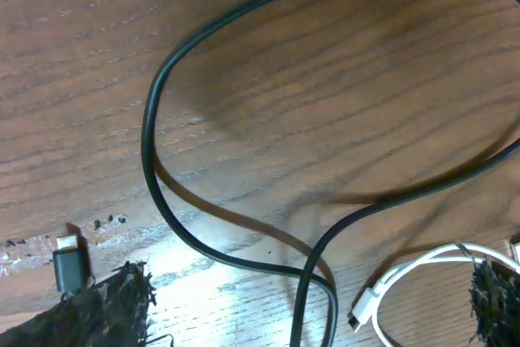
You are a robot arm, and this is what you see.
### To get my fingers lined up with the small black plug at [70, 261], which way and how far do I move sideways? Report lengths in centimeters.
12 cm to the left

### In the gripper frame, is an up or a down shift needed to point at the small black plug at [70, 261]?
down

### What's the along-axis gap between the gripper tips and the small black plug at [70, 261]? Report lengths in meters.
0.05 m

